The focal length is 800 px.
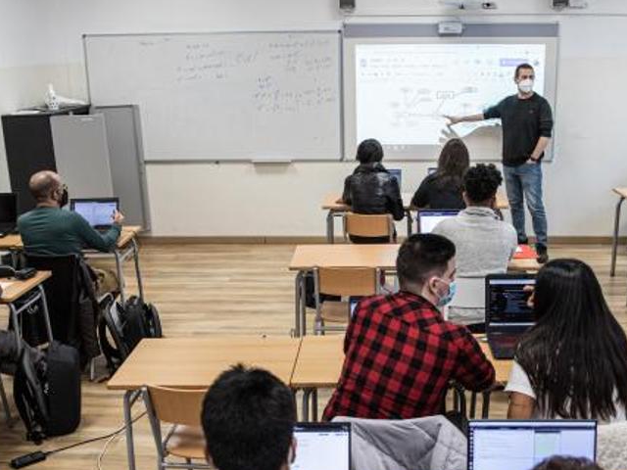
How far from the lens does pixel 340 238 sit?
8.16 meters

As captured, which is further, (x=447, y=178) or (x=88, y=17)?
(x=88, y=17)

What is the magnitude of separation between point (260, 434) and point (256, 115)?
691 centimetres

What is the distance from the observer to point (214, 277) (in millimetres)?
7442

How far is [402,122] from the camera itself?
26.6 ft

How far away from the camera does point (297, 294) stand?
5.33 m

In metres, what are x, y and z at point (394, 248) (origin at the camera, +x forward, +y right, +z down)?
(5.29, 0.54, 0.09)

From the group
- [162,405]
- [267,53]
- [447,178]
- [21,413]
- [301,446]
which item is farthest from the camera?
[267,53]

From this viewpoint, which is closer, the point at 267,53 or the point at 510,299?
the point at 510,299

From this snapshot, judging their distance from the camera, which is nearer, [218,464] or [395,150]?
[218,464]

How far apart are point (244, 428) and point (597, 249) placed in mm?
7106

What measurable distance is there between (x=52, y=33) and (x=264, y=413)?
25.1ft

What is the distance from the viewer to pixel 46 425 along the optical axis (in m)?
4.47

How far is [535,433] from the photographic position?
2.17m

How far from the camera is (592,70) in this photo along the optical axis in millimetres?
7716

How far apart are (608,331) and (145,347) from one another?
212 cm

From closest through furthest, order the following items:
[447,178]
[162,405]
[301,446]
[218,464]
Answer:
[218,464]
[301,446]
[162,405]
[447,178]

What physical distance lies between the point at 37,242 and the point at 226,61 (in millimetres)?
3688

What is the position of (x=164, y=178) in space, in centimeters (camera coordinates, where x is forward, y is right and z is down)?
(855, -155, -58)

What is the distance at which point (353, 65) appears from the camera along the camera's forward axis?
8.01 m

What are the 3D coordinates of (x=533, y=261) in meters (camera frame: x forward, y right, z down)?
(4.70, 1.32, 0.16)

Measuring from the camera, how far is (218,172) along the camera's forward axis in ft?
27.8

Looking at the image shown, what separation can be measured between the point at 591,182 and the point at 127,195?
15.6 feet
